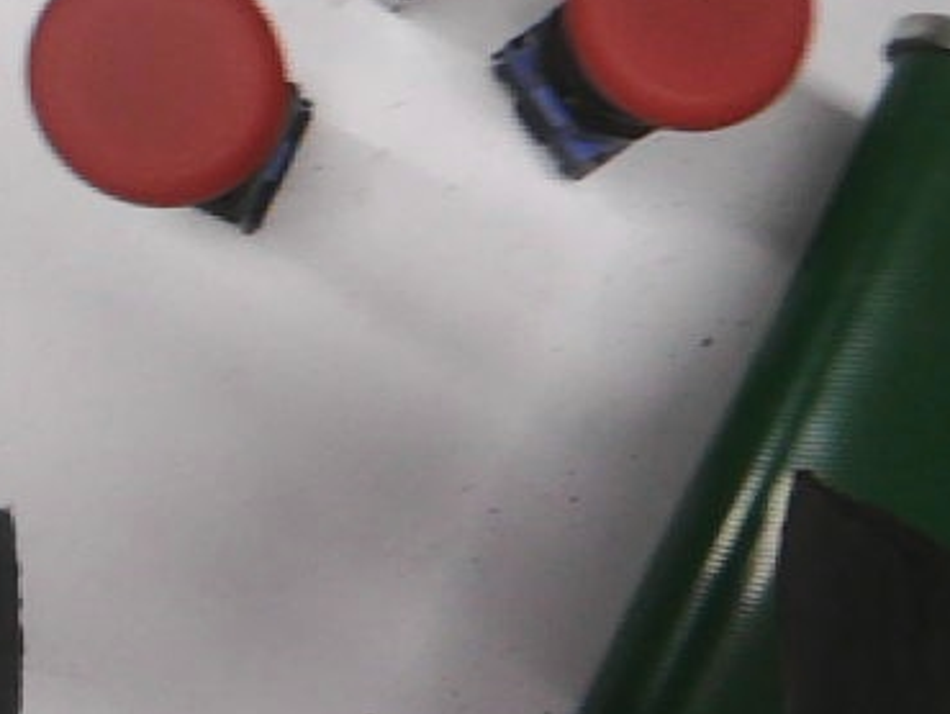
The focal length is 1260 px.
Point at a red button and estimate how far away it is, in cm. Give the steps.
Location: (157, 70)
Edge pixels: (29, 78), (283, 78)
Apparent span = 283 - 29 = 254 px
Real span ≈ 3.7 cm
Distance from the camera = focal length * real span / apparent span = 1260 * 3.7 / 254 = 18.4 cm
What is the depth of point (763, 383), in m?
0.202
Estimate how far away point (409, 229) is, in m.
0.262
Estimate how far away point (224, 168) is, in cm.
18.6
